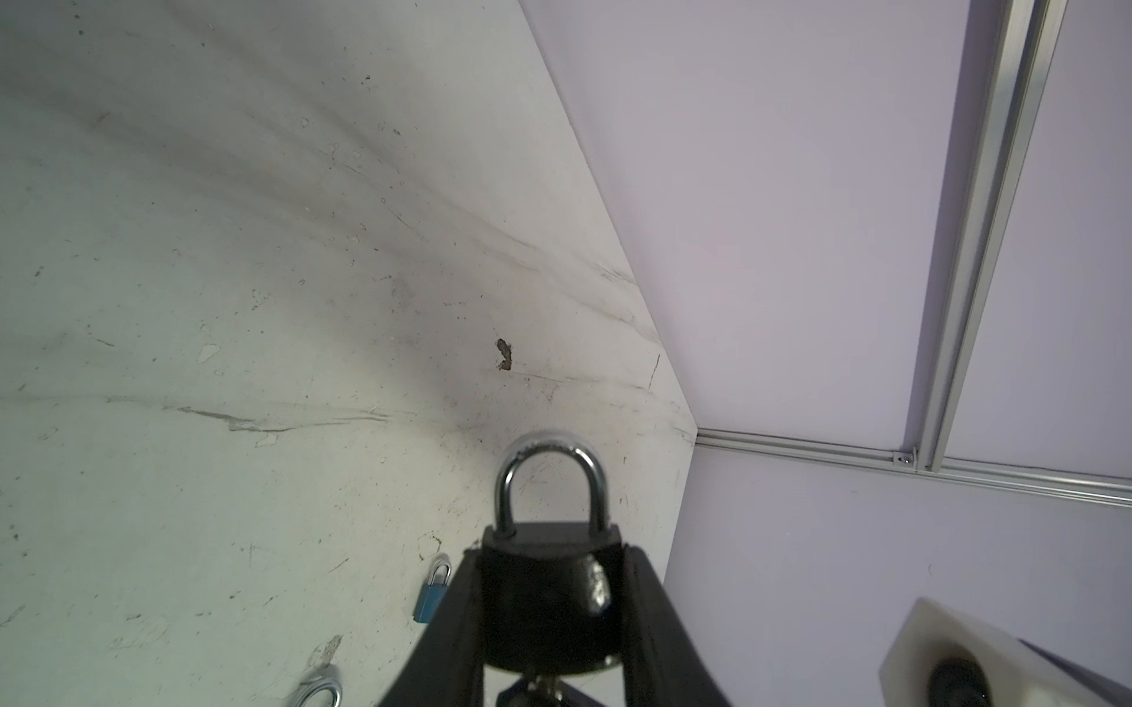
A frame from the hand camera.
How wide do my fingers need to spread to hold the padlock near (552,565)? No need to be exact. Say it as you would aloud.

Three centimetres

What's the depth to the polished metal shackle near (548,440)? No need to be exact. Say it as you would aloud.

Nine centimetres

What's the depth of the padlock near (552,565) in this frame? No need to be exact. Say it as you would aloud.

Eight centimetres

